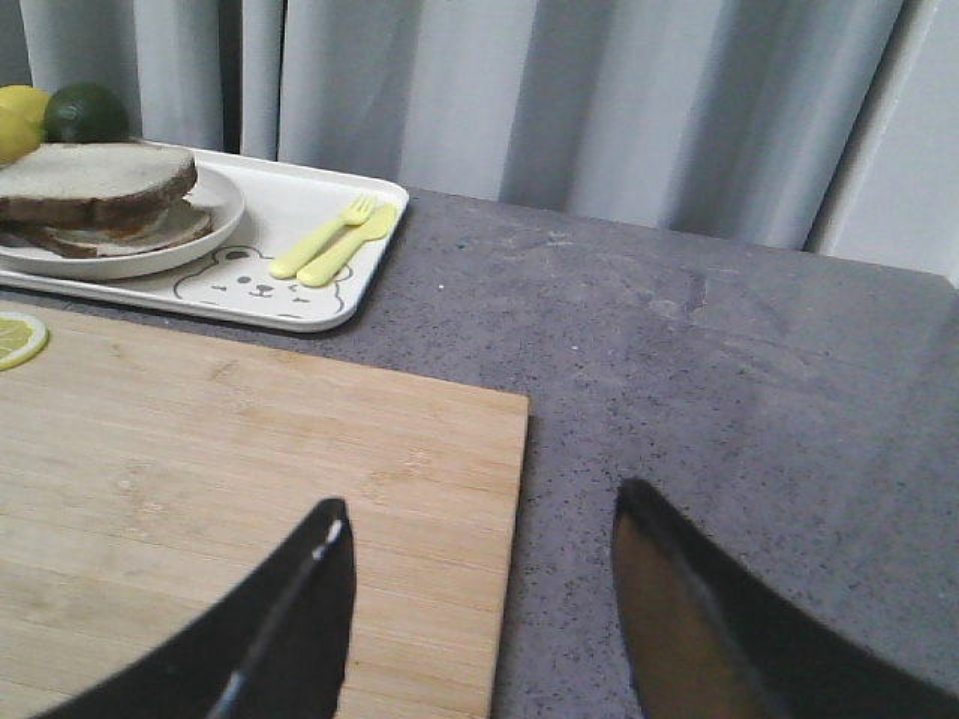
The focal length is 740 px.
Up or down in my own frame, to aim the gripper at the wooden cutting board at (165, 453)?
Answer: down
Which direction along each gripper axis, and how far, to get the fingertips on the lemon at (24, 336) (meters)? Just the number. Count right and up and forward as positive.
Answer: (-0.255, -0.071, 0.288)
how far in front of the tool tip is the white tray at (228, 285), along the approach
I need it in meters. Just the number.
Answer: 0.402
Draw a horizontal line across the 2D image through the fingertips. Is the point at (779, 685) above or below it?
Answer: below
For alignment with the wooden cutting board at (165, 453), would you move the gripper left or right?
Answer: left
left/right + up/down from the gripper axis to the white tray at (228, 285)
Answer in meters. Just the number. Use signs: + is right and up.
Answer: (-0.179, -0.074)
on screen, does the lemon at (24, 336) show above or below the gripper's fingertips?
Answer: above
